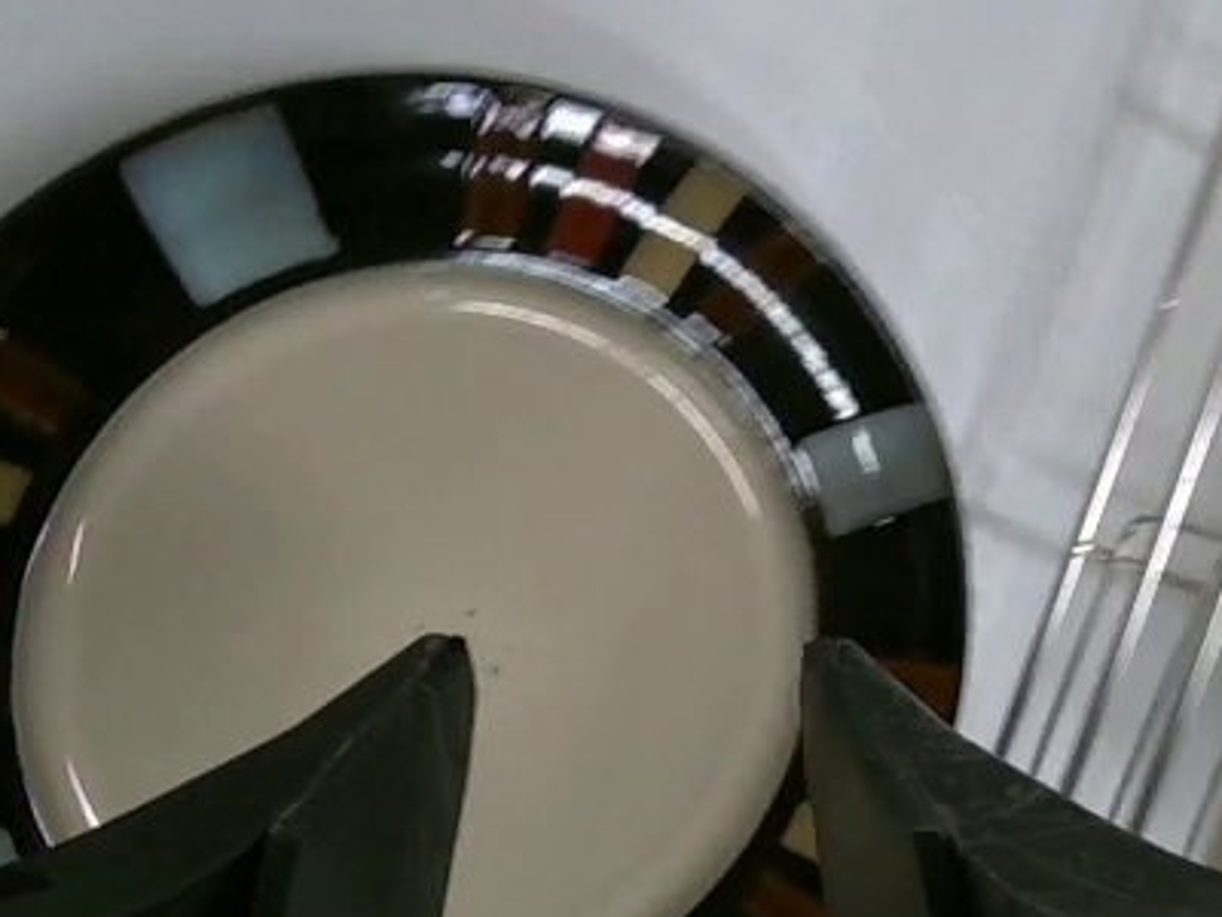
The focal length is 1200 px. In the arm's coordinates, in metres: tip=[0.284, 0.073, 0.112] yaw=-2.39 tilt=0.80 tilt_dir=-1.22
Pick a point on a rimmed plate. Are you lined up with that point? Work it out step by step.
Rimmed plate: at (395, 603)
Spot straight below the gripper: (467, 534)
Gap right in the image ≈ -0.014 m
Gap up in the image ≈ -0.013 m
Image right, in the arm's axes = (cos(yaw), sin(yaw)) = (cos(-2.39), sin(-2.39)) = (-0.731, -0.683)
Image up, in the arm's axes = (-sin(yaw), cos(yaw)) = (0.683, -0.731)
Move = gap right × image right + gap up × image up = -0.014 × (-0.731, -0.683) + (-0.013) × (0.683, -0.731) = (0.001, 0.019) m
Target = tip + move = (0.284, 0.073) + (0.001, 0.019) = (0.285, 0.092) m
Distance to move = √(0.001² + 0.019²) = 0.019 m
Lined up (within 0.02 m)? 0.019 < 0.02, so yes
